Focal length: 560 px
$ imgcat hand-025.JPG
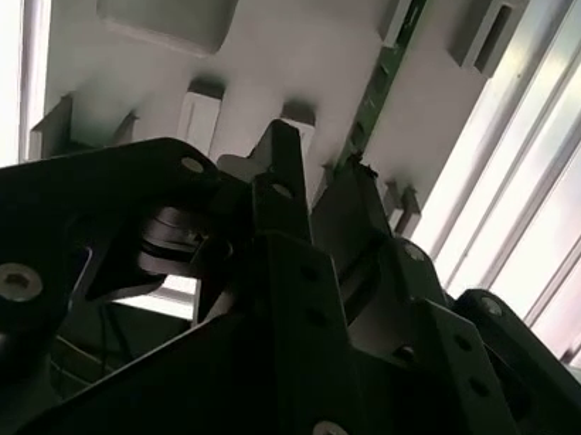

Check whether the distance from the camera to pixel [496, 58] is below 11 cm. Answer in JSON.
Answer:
{"answer": false}
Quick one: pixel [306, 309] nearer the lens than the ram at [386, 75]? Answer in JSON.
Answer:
{"answer": true}
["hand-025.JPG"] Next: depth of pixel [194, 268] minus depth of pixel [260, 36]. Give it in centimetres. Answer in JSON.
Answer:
{"answer_cm": -15}
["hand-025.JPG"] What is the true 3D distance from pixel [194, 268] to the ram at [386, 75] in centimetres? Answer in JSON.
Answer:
{"answer_cm": 18}
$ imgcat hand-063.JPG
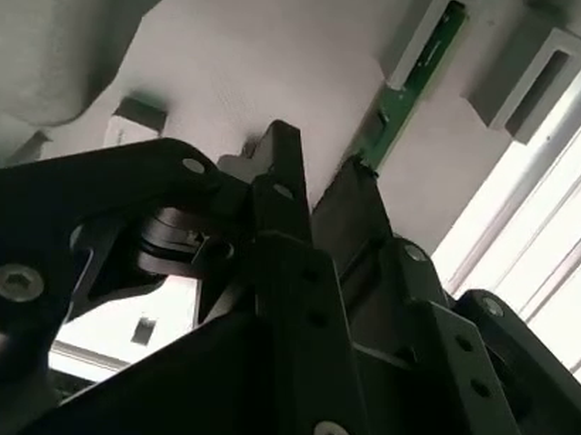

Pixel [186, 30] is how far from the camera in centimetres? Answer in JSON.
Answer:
{"answer_cm": 19}
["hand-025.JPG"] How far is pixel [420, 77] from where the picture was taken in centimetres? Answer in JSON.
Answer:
{"answer_cm": 27}
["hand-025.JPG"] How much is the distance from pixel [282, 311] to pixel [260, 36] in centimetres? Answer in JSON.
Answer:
{"answer_cm": 20}
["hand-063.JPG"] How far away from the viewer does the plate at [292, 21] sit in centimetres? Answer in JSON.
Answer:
{"answer_cm": 18}
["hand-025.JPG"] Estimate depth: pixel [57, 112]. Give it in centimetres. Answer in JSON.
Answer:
{"answer_cm": 27}
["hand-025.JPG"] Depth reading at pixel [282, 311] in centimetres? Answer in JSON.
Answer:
{"answer_cm": 8}
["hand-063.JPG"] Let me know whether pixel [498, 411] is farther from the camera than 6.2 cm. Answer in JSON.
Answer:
{"answer": true}
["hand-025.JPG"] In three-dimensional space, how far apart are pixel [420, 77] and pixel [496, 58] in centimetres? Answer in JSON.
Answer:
{"answer_cm": 4}
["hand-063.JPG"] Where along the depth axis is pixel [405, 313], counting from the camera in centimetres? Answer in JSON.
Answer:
{"answer_cm": 10}
